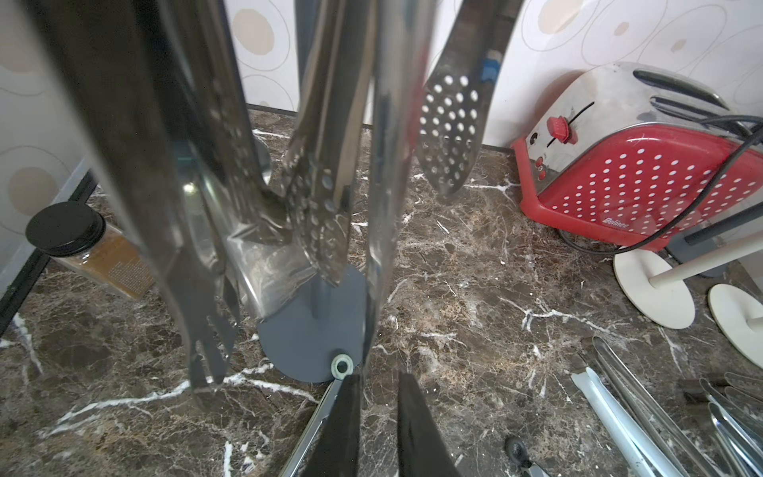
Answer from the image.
Query: how far till the fingertips are even with the spice jar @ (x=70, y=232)
In inches, please. Round it. Tell me briefly.
Result: Approx. 5 inches.
Query: In the left-right direction, how far is the red-and-steel toaster from the fingers? In inches, please. Round it. Tell me briefly.
Result: 12 inches right or so.
Query: How far to go forward till I'm level with the red-and-steel toaster? In inches, please. Round it. Tell me briefly.
Result: About 11 inches.
Query: According to the camera on the gripper, do we move up or down to point at the red-and-steel toaster? Tell me briefly.
Result: Up, in its own frame.
Query: From the jaws, how far left or right is the spice jar? In inches, please. Round it. Tell me briefly.
Result: Estimate: 10 inches left.
